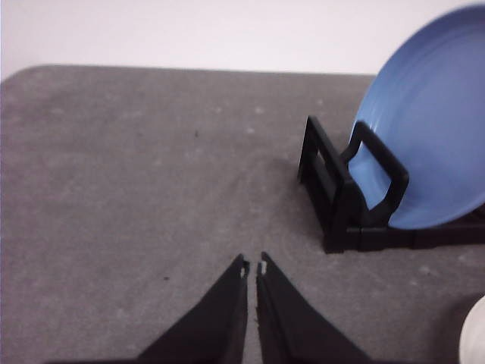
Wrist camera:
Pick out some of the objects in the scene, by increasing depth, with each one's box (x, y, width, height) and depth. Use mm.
- black dish rack: [298, 116, 187, 137], 282 mm
- blue plate: [349, 5, 136, 224], 339 mm

